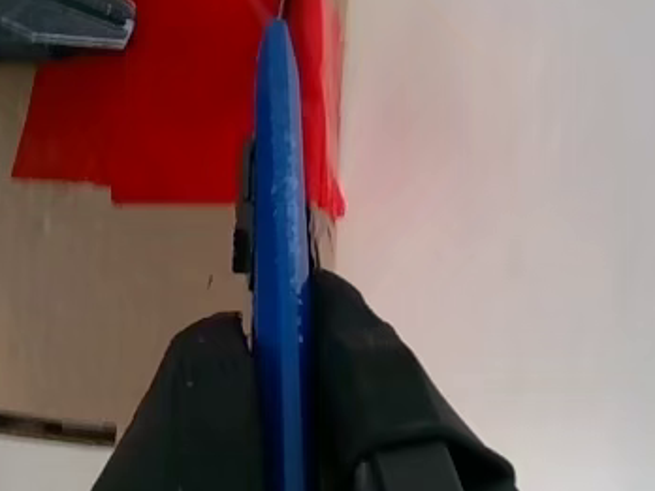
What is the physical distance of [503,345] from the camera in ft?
0.621

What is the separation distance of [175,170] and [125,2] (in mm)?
29

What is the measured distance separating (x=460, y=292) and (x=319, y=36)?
3.50 inches

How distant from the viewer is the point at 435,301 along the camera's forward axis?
0.192 metres

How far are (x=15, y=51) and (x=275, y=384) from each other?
0.087m

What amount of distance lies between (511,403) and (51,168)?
0.404 ft

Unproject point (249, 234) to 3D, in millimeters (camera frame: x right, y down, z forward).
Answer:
(-9, -1, 88)

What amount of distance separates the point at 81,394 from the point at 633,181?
0.445 feet

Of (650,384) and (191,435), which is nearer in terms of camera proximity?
(191,435)

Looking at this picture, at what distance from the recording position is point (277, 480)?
0.221 feet

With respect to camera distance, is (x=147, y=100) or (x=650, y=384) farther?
(x=650, y=384)

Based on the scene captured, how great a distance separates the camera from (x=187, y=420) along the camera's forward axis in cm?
6.5

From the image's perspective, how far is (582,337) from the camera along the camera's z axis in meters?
0.186

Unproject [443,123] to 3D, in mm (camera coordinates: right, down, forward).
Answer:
(28, -31, 192)

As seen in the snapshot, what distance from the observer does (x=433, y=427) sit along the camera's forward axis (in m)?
0.064

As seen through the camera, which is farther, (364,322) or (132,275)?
(132,275)

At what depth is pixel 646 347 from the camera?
0.184m

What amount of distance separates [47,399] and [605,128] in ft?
0.463

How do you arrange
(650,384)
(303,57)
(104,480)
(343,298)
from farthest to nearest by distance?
(650,384) > (303,57) > (343,298) > (104,480)

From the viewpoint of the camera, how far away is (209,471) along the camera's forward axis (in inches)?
2.38

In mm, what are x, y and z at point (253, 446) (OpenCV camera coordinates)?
(-7, 17, 64)

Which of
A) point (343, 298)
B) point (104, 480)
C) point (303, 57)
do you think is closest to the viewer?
point (104, 480)

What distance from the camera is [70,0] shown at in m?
0.117
